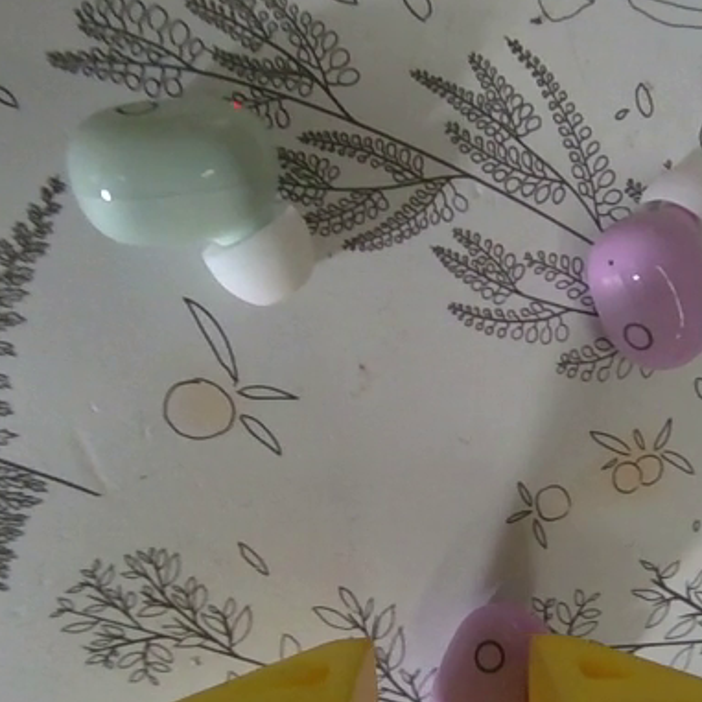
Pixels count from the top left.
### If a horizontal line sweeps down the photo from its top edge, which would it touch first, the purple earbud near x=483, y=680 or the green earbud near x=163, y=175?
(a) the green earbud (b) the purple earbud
(a)

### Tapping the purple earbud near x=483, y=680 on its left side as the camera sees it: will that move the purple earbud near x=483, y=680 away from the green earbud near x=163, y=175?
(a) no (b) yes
(b)

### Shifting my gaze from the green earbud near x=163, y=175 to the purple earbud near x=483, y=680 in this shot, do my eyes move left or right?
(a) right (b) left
(a)

